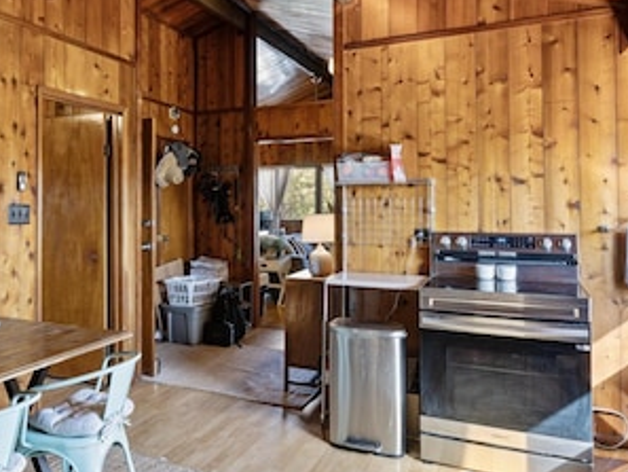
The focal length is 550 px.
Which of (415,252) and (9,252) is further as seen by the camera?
(415,252)

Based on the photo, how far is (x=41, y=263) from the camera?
133 inches

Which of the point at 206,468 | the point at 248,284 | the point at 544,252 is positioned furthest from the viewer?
the point at 248,284

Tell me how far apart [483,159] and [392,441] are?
1.78 metres

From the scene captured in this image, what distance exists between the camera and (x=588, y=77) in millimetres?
3451

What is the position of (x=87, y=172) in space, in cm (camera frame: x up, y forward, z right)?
(48, 395, -172)

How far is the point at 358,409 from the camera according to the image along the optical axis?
3.28 metres

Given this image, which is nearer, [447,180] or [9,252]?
[9,252]

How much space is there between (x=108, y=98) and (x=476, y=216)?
267 centimetres

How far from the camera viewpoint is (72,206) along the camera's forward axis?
12.9 feet

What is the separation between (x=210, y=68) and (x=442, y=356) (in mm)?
4981

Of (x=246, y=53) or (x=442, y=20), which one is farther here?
(x=246, y=53)

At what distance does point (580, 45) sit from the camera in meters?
3.45

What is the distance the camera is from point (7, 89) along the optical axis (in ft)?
9.82

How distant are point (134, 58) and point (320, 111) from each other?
109 inches

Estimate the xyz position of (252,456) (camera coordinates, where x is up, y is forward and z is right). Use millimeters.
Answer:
(-1208, 3132, -363)

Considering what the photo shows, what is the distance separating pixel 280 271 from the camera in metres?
7.37

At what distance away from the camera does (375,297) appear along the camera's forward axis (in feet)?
12.7

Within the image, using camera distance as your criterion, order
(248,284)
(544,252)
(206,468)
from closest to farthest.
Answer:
(206,468), (544,252), (248,284)

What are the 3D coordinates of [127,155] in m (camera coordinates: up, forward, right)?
(0.62, 4.05, -1.44)

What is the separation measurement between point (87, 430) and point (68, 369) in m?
2.16

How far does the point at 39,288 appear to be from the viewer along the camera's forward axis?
3.31m

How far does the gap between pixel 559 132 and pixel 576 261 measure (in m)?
0.77
